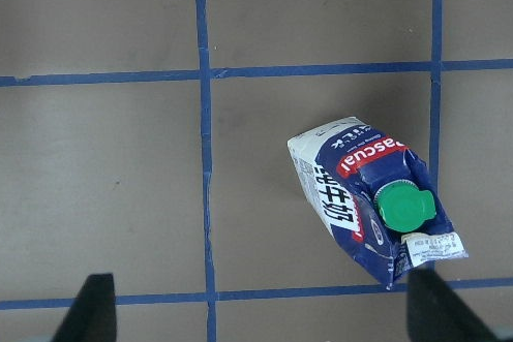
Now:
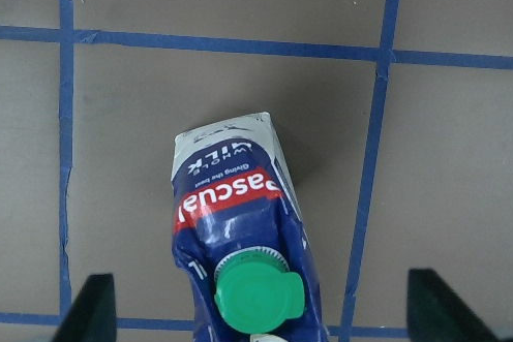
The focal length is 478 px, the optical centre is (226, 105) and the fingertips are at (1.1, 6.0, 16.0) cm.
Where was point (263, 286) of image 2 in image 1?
[408, 201]
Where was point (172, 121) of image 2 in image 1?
[283, 130]
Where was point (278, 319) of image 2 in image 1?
[420, 220]
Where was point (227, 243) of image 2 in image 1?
[380, 179]
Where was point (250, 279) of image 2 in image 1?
[400, 197]
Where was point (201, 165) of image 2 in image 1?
[343, 142]
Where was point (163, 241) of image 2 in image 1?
[283, 222]
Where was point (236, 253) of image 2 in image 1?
[386, 185]
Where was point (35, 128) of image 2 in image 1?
[183, 145]
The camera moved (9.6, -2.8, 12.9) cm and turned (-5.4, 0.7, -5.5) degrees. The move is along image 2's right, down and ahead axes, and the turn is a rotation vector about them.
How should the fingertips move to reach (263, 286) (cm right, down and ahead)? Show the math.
Match in image 1: (408, 201)
Lens distortion: small
Without the rotation = (408, 201) rotated by (5.4, -0.7, 5.5) degrees = (391, 171)
Shift in x = 391 − 263 = 128 px
Pixels from centre = 391 − 226 = 165 px
Depth = (focal length × move right − pixels from centre × move ahead) / shift = (478 × 9.6 − 165 × 12.9) / 128 = (4588.8 − 2128.5) / 128 = 2460.3 / 128 = 19.2 cm
Right of the camera = (x − centre x) × depth / focal length = (263 − 226) × 19.2 / 478 = 1.5 cm
Down from the camera = (y − centre y) × depth / focal length = (286 − 105) × 19.2 / 478 = 7.3 cm
From the fingertips = (right, down, depth) − fingertips = (1.5, 7.3, 19.2) − (1.1, 6.0, 16.0) = (0.4, 1.3, 3.2) cm
Between the fingers? no
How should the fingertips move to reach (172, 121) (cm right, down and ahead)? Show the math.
Match in image 1: (283, 130)
Lens distortion: small
Without the rotation = (283, 130) rotated by (5.4, -0.7, 5.5) degrees = (277, 90)
Shift in x = 277 − 172 = 105 px
Pixels from centre = 277 − 226 = 51 px
Depth = (focal length × move right − pixels from centre × move ahead) / shift = (478 × 9.6 − 51 × 12.9) / 105 = (4588.8 − 657.9) / 105 = 3930.9 / 105 = 37.4 cm
Right of the camera = (x − centre x) × depth / focal length = (172 − 226) × 37.4 / 478 = -4.2 cm
Down from the camera = (y − centre y) × depth / focal length = (121 − 105) × 37.4 / 478 = 1.3 cm
From the fingertips = (right, down, depth) − fingertips = (-4.2, 1.3, 37.4) − (1.1, 6.0, 16.0) = (-5.3, -4.7, 21.4) cm
Between the fingers? no
